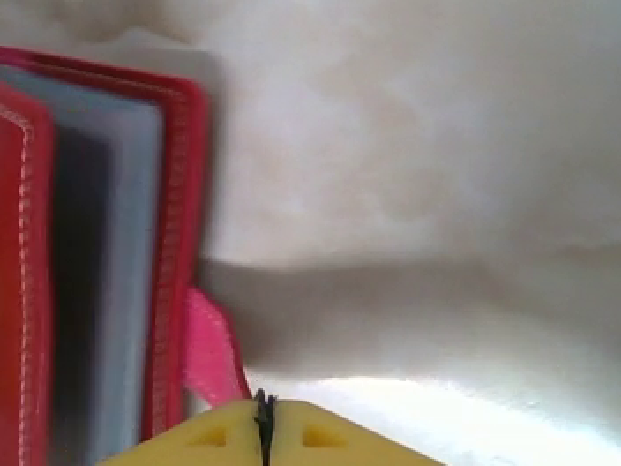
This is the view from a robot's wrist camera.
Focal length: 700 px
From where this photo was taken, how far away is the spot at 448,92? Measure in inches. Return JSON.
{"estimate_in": 4.5}

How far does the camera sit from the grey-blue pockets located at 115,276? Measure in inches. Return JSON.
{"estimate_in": 5.0}

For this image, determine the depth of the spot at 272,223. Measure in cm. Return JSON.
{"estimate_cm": 13.7}

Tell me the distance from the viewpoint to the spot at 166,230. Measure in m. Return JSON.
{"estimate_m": 0.133}

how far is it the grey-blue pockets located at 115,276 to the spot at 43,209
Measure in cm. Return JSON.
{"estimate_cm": 1.9}

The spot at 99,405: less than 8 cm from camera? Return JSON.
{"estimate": false}

